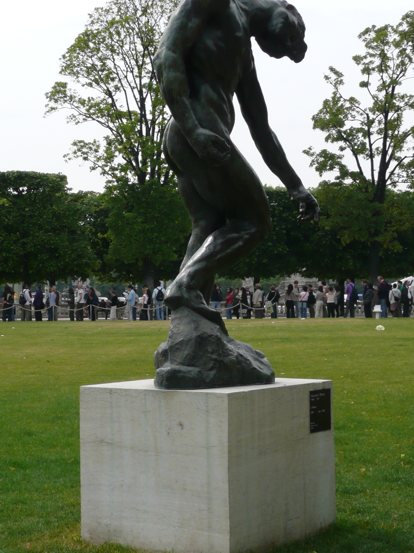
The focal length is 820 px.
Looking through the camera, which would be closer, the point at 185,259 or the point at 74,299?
the point at 185,259

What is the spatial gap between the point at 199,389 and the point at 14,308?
114ft

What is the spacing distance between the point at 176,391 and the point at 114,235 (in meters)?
39.4

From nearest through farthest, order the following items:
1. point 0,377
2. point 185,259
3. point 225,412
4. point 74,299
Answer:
point 225,412 → point 185,259 → point 0,377 → point 74,299

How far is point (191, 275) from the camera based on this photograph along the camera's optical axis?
4.92 m

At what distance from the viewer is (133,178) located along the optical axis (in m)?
44.1

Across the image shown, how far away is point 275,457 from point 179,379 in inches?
27.4

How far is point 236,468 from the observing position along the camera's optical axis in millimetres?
4344

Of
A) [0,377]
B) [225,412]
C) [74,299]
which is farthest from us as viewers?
[74,299]

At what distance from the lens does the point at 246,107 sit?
545 cm

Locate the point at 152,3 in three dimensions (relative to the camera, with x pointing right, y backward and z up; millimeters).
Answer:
(-2836, -42404, 14202)

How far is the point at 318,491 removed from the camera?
508 centimetres

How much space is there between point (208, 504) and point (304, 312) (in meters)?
32.4

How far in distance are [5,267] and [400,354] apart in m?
32.5

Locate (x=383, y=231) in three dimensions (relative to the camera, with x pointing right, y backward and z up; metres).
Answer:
(9.22, -43.14, 2.36)

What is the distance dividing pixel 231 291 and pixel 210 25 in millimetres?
33994

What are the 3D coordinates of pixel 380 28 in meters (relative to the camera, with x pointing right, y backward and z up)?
(8.53, -40.38, 12.20)

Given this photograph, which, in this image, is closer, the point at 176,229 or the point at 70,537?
the point at 70,537

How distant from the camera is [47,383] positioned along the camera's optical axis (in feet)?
41.1

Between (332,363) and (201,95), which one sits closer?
(201,95)

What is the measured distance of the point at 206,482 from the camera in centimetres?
437

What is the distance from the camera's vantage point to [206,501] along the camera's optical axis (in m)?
4.39

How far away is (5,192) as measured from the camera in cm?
4506
